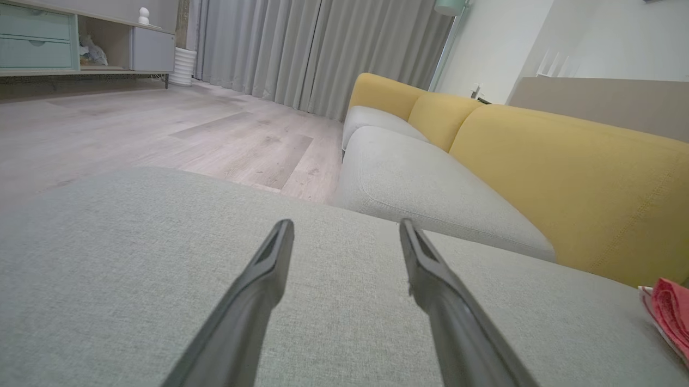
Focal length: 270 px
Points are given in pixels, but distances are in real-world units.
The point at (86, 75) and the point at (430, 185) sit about 9 ft from each other.
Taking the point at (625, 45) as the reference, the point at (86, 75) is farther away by 3 ft.
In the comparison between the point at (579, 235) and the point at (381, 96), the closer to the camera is the point at (579, 235).
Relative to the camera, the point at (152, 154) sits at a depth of 4 ft.
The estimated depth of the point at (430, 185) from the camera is 2 ft.
